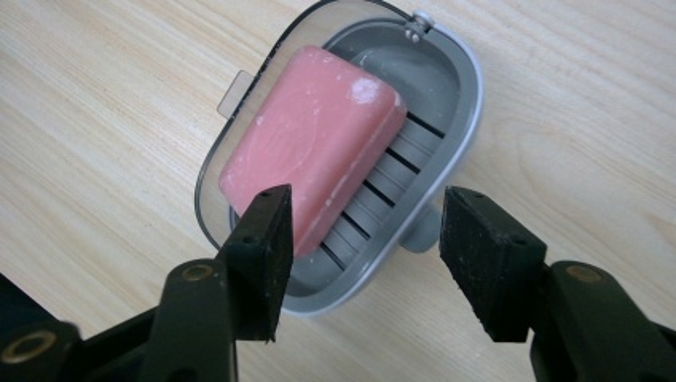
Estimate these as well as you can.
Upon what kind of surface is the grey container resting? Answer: The grey container is resting on a light-coloured surface with a wood-grain pattern.
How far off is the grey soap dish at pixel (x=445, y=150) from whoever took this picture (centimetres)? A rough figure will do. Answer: 14
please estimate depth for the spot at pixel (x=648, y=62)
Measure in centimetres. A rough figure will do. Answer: 17
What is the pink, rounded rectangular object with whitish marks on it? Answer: The object is a bar of soap.
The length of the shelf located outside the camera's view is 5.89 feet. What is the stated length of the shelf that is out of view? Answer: The stated length of the shelf is 5.89 feet.
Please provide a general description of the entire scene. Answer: The photograph shows an open grey dish with a slatted base and a translucent lid, holding a pink item with rounded edges. It rests on a pale surface with a wood-grain pattern. Two black gripper fingers extend into view from the bottom of the image.
